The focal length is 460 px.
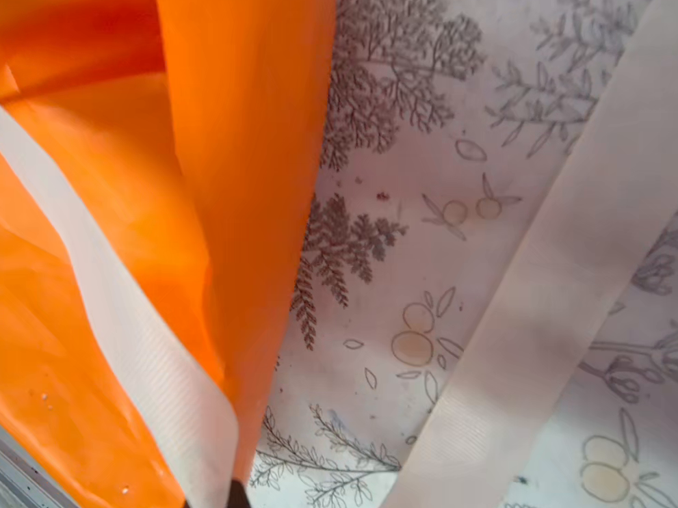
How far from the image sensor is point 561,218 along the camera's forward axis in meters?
0.147

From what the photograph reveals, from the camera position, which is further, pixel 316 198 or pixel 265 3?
pixel 316 198

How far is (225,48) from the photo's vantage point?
95mm

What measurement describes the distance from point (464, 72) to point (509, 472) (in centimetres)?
11.3

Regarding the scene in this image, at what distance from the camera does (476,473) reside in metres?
0.162

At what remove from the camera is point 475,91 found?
15.0cm

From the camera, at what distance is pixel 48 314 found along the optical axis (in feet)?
0.395

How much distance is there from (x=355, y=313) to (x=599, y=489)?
79 mm

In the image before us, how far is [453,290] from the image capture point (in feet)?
0.518

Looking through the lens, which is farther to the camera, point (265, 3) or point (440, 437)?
point (440, 437)

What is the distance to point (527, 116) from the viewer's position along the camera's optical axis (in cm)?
14.7

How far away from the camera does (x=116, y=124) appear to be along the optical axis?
0.109 meters

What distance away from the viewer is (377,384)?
169 millimetres

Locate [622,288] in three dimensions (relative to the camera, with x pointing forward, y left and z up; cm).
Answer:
(14.6, -7.0, -0.8)

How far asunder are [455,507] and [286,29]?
145 mm

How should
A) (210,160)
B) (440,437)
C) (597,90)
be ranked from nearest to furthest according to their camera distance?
1. (210,160)
2. (597,90)
3. (440,437)

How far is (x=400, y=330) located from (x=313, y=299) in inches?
1.22

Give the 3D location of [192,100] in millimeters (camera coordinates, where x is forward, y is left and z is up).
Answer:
(94, 31, 31)

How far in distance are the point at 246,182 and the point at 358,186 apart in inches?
2.59

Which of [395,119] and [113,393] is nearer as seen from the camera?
[113,393]

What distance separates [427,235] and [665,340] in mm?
61

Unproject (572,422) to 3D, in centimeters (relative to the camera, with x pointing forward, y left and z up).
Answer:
(15.3, -6.2, -4.4)

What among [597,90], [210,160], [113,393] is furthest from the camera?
[597,90]
